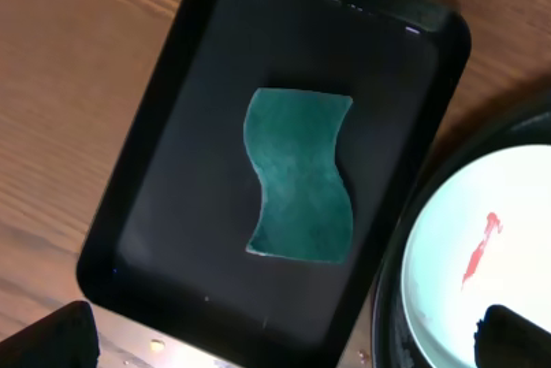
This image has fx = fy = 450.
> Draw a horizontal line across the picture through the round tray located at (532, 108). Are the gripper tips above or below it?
below
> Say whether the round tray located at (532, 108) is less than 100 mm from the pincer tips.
no
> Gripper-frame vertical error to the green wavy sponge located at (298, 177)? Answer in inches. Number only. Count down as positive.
2.5
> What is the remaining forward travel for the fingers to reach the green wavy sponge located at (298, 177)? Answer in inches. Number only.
7.8
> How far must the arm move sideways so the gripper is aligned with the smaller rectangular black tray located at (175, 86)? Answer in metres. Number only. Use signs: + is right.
-0.082
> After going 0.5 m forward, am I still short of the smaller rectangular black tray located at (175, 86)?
no
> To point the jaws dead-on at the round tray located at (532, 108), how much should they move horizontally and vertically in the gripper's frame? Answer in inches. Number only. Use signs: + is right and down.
[6.8, 1.0]
